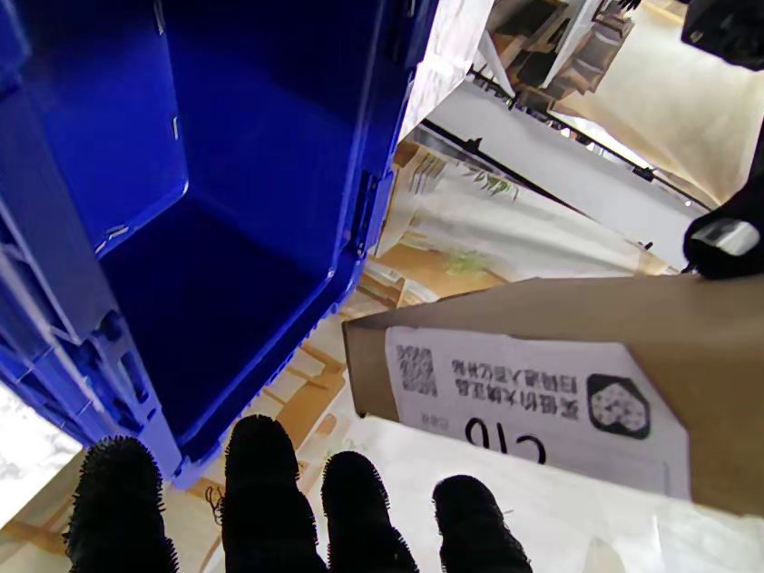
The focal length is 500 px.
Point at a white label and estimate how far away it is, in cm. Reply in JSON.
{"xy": [553, 402], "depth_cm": 11.4}
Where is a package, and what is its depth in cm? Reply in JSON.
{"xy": [681, 387], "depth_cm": 9.3}
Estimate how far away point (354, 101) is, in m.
0.262
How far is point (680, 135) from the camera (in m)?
2.326
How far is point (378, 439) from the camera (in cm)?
70.3
